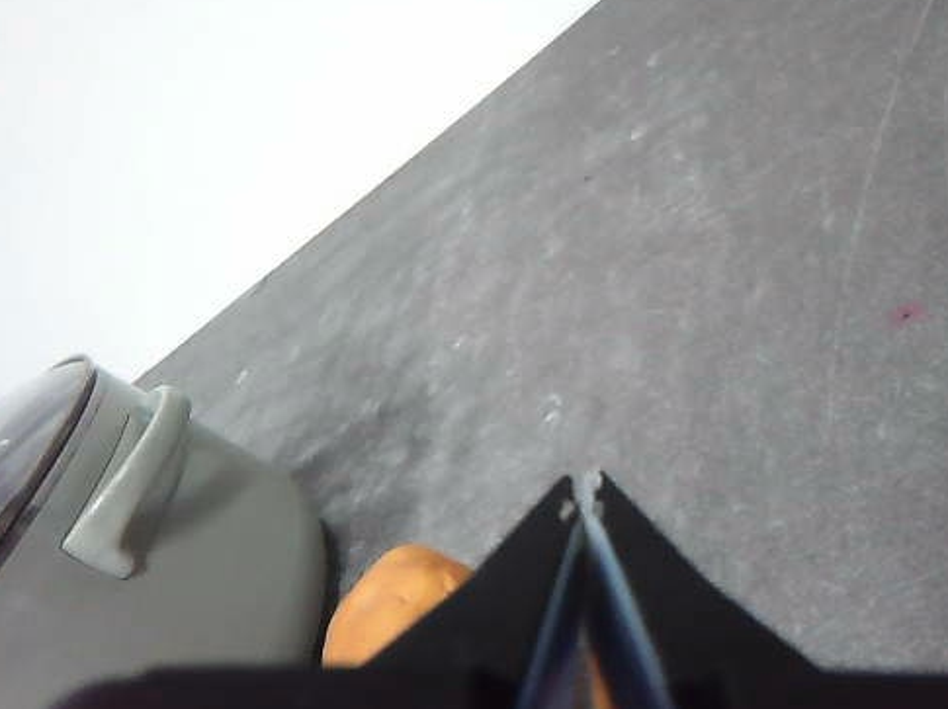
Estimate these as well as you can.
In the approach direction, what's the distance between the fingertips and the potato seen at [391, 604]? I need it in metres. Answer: 0.100m
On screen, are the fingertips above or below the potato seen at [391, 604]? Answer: above
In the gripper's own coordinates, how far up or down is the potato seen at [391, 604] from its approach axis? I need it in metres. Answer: down by 0.100m
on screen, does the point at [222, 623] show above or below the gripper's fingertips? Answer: below
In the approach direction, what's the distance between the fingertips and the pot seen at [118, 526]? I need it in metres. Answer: 0.138m
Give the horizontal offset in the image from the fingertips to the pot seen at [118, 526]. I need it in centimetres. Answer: left by 15.6cm
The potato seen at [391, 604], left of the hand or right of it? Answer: left
